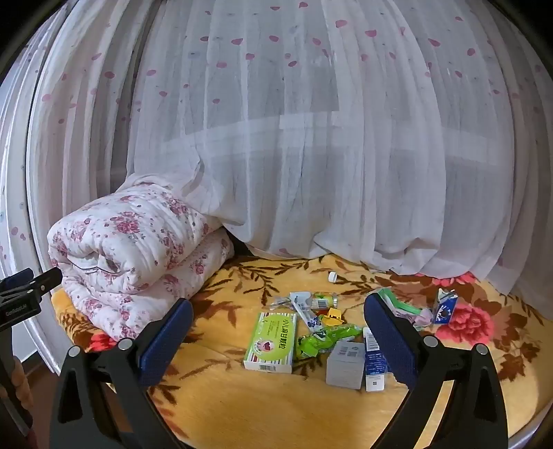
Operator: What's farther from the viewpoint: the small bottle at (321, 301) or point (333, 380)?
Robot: The small bottle at (321, 301).
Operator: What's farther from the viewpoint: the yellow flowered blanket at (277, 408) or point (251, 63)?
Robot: Point (251, 63).
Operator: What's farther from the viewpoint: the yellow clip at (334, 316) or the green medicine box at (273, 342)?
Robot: The yellow clip.
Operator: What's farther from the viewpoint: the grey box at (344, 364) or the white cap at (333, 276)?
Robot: The white cap.
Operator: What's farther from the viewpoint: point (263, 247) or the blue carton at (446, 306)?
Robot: Point (263, 247).
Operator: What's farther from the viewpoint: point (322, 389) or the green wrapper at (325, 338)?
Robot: The green wrapper at (325, 338).
